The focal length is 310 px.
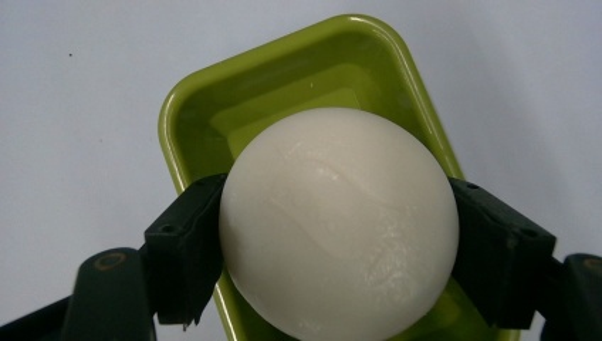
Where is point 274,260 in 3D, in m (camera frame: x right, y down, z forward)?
(-0.006, 0.021, 0.072)

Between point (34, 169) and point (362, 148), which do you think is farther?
point (34, 169)

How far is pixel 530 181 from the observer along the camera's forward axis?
0.13 m

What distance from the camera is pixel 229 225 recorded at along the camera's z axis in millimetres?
77

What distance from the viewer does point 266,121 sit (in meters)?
0.13

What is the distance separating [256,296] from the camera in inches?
2.91

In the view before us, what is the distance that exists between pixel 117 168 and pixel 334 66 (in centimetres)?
10.9

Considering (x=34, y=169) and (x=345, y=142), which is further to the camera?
(x=34, y=169)

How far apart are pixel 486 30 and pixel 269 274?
14.1 cm

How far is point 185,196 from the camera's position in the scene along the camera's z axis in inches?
3.18

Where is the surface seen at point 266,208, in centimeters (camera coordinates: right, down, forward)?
(-0.8, 0.9, 7.3)

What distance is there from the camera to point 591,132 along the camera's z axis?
0.13m

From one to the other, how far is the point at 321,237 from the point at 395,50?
0.07 meters

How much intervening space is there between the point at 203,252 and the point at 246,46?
10.5 centimetres

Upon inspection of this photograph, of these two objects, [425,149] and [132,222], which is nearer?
[425,149]

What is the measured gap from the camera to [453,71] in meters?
0.14

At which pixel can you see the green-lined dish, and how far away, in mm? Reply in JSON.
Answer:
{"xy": [284, 78], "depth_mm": 118}

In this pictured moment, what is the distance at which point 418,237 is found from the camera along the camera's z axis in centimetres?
7.0
